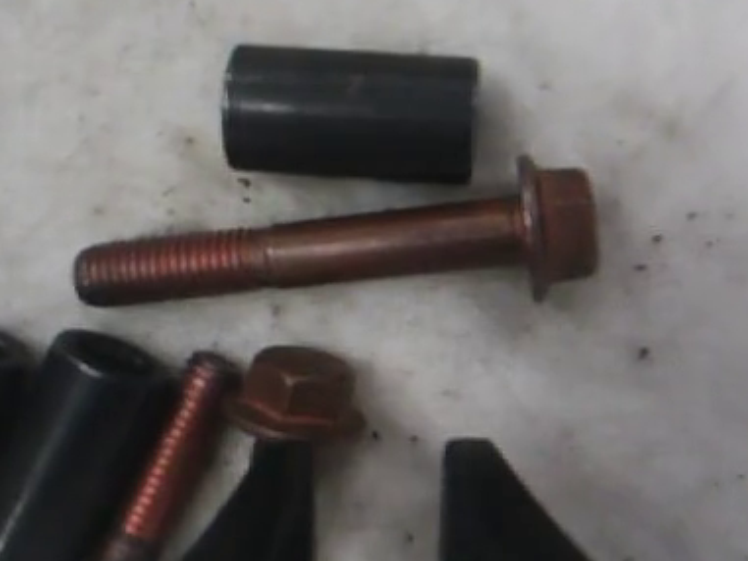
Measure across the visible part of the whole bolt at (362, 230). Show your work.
Real span ≈ 6.3 cm
Edges: (165, 233), (595, 227)
Apparent span = √((595 − 165)² + (233 − 227)²) = 430 px
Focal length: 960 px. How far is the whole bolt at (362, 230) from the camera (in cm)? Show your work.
Distance from the camera = focal length × real span / apparent span = 960 × 6.3 / 430 = 14.1 cm
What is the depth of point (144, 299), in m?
0.139
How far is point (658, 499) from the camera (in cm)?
14.2
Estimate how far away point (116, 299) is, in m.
0.139
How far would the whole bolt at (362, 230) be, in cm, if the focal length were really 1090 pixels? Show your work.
Distance from the camera = focal length × real span / apparent span = 1090 × 6.3 / 430 = 16.0 cm
